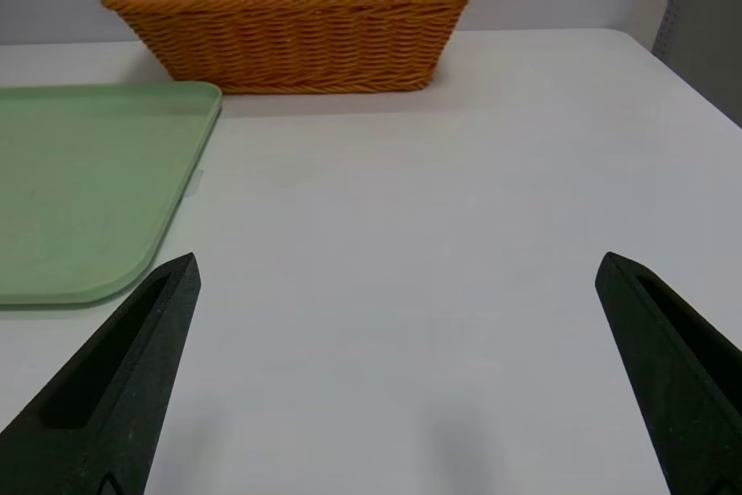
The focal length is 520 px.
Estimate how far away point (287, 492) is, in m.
0.189
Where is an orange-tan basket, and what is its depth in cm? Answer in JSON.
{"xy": [248, 45], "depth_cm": 41.3}
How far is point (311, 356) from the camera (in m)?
0.236
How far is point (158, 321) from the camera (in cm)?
9.4
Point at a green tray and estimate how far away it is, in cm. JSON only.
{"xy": [10, 187], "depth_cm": 34.7}
